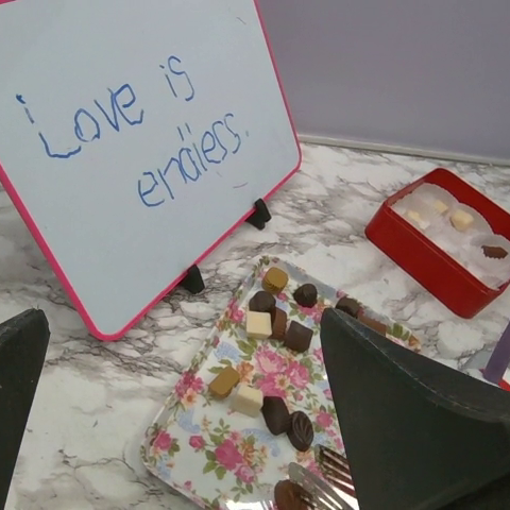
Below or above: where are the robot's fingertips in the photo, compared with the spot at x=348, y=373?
Above

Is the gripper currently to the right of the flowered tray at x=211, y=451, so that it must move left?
No

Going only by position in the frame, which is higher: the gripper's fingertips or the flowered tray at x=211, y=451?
The gripper's fingertips

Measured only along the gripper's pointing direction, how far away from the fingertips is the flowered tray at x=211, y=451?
0.053 meters

